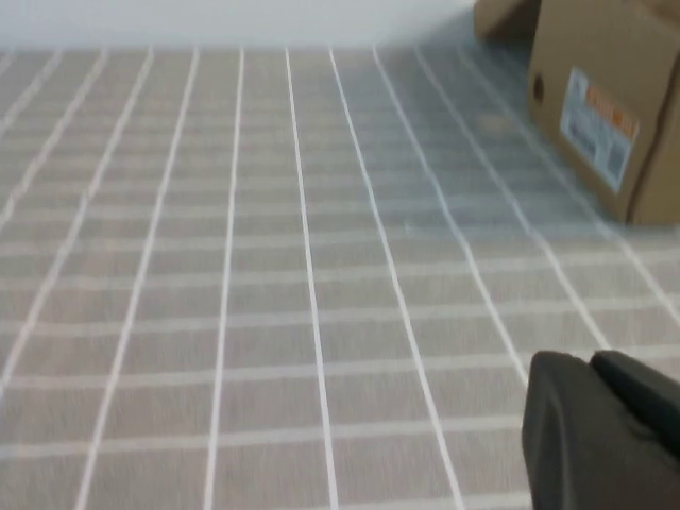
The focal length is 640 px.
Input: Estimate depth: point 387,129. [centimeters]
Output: 54.5
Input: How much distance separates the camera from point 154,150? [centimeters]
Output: 50.3
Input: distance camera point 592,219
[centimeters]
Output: 42.8
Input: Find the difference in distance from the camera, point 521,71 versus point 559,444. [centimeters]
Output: 58.4
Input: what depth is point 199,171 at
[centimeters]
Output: 47.6
